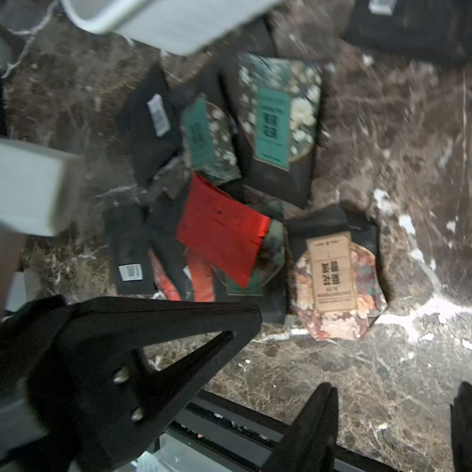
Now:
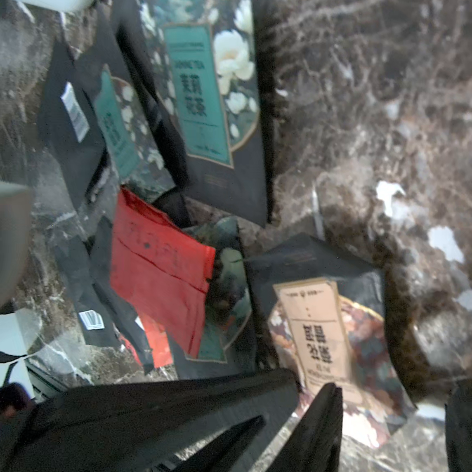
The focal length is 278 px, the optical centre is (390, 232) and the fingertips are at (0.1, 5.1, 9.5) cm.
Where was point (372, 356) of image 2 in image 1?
[365, 276]
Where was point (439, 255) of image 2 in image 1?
[403, 230]
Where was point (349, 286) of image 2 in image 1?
[359, 235]
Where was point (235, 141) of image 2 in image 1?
[293, 156]
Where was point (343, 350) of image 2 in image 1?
[348, 273]
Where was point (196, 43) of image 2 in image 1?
[280, 100]
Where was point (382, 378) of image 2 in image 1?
[369, 288]
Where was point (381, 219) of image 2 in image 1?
[375, 209]
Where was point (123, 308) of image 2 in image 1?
[175, 260]
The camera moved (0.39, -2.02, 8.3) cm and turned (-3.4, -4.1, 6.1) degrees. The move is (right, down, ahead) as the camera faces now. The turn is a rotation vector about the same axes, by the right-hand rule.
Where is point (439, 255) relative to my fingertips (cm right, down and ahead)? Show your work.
Same point in image 1: (403, 230)
Lens distortion: small
Without the rotation = (403, 230) rotated by (3.4, 4.1, -6.1) degrees = (422, 211)
Parallax in y = 211 - 255 = -44 px
Pixels from centre = 211 - 232 = -21 px
Depth = (focal length · move down - pixels from centre · move ahead) / parallax = (278 · (-2.02) - (-21) · 8.3) / (-44) = (-561.56 - (-174.3)) / (-44) = -387.26 / (-44) = 8.8 cm
Right of the camera = (x - centre x) · depth / focal length = (439 - 390) · 8.8 / 278 = 1.6 cm
Down from the camera = (y - centre y) · depth / focal length = (255 - 232) · 8.8 / 278 = 0.7 cm
Offset = (right, down, depth) - fingertips = (1.6, 0.7, 8.8) - (0.1, 5.1, 9.5) = (1.5, -4.4, -0.7) cm
If I closed now, would that point be between the fingertips? no
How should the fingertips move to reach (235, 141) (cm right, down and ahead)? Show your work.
Same point in image 1: (293, 156)
Lens distortion: small
Without the rotation = (293, 156) rotated by (3.4, 4.1, -6.1) degrees = (305, 150)
Parallax in x = 305 - 235 = 70 px
Pixels from centre = 305 - 390 = -85 px
Depth = (focal length · move right - pixels from centre · move ahead) / parallax = (278 · 0.39 - (-85) · 8.3) / 70 = (108.42 - (-705.5)) / 70 = 813.92 / 70 = 11.6 cm
Right of the camera ≈ -6.5 cm
Down from the camera ≈ -3.6 cm
Offset = (right, down, depth) - fingertips = (-6.5, -3.6, 11.6) - (0.1, 5.1, 9.5) = (-6.6, -8.7, 2.1) cm
If I closed now, would that point be between the fingertips? no
